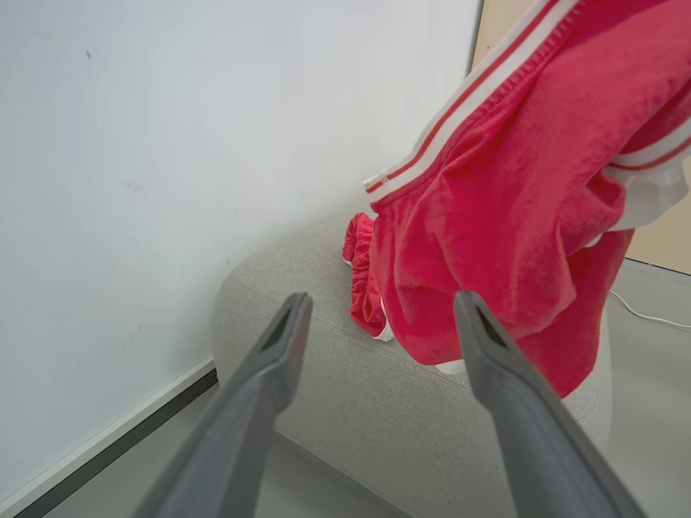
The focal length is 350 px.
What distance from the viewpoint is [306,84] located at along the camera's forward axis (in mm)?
729

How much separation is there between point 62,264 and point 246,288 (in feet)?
0.747

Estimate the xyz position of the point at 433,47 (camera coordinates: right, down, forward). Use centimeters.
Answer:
(28.9, -69.6, 114.8)

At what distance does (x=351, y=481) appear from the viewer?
1.641 feet

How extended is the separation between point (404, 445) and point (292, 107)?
63.6 cm

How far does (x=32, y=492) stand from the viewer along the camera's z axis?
49.0 centimetres

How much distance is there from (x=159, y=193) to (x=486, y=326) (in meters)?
0.570

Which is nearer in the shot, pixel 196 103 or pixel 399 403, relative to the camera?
pixel 399 403

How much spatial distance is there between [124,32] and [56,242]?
27.4 centimetres

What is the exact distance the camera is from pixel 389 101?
3.322 feet

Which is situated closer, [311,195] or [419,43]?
[311,195]

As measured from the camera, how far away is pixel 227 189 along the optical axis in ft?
2.138

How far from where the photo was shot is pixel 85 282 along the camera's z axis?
494 millimetres

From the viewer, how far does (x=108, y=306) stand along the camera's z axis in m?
0.530

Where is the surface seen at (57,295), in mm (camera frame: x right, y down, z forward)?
(-371, 47, 469)

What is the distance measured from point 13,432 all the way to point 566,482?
656 mm

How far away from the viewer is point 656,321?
3.266 feet

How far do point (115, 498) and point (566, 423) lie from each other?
723 mm

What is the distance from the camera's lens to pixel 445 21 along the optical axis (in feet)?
3.819

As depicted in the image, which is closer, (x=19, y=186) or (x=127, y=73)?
(x=19, y=186)

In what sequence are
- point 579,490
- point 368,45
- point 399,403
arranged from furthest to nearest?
point 368,45, point 399,403, point 579,490

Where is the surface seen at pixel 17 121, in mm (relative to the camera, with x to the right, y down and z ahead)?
(-350, -147, 391)

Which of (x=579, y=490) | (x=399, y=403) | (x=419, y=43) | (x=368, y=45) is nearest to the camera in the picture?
(x=579, y=490)
